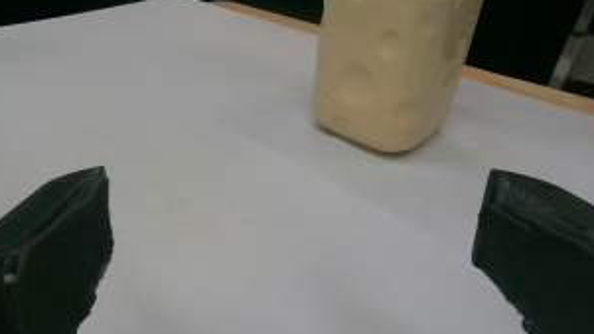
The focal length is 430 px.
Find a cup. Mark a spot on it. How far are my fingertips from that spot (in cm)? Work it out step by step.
Where the fingertips would meet: pixel (281, 190), depth ~ 11.2 cm
Cup: pixel (391, 58), depth ~ 26.0 cm
Ahead = object depth - fingertip depth = 26.0 - 11.2 = 14.8 cm
Right of the fingertips ~ 7.8 cm
Down from the fingertips ~ -7.1 cm
Distance = sqrt(ahead**2 + right**2 + down**2) = sqrt(14.8**2 + 7.8**2 + (-7.1)**2) = 18.2 cm
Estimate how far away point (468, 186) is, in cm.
27.1
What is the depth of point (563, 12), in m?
1.433
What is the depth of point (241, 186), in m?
0.266
